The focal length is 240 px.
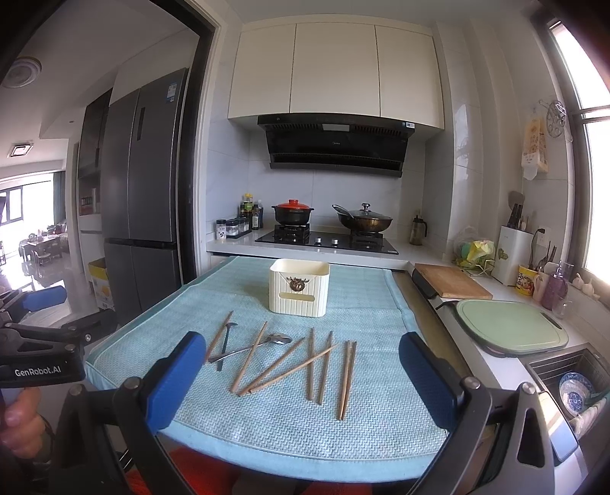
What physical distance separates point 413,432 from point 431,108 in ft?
4.73

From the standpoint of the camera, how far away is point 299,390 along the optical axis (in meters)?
0.38

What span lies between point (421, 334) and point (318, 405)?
0.37 metres

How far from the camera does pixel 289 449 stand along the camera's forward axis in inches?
10.32

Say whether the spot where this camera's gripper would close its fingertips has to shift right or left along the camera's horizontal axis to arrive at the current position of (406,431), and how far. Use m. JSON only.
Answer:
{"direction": "right", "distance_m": 0.168}

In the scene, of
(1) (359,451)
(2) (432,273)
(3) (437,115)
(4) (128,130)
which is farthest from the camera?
(4) (128,130)

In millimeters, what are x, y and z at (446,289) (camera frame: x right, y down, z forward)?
(461, 84, 640)

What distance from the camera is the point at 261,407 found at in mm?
333

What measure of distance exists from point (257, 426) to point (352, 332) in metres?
0.35

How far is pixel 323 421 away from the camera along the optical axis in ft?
1.02

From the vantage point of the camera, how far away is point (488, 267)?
0.83 metres

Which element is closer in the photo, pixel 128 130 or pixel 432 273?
pixel 432 273

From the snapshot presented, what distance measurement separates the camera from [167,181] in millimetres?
1075

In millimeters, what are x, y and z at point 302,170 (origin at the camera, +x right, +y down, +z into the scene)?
(9, -656, 1559)

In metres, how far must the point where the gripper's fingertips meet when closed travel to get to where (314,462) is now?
0.27

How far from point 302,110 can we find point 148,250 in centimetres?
122.7

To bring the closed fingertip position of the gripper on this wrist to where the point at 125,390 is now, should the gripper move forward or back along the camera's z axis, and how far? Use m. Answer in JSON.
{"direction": "back", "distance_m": 0.070}

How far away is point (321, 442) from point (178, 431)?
0.743ft

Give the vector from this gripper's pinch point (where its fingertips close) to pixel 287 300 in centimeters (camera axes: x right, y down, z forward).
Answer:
(-4.0, 6.5, 51.0)

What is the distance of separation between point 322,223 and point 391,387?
4.468 feet

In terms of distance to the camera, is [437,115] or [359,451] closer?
[359,451]

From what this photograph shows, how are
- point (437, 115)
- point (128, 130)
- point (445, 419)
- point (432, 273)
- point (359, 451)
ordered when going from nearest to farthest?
point (445, 419), point (359, 451), point (432, 273), point (437, 115), point (128, 130)

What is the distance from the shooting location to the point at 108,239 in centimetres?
129.9

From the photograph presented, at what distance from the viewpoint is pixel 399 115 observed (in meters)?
1.01

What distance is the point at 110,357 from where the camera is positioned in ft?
1.19

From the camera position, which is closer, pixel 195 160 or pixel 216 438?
pixel 216 438

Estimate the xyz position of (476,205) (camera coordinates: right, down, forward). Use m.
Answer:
(0.919, -0.309, 0.953)
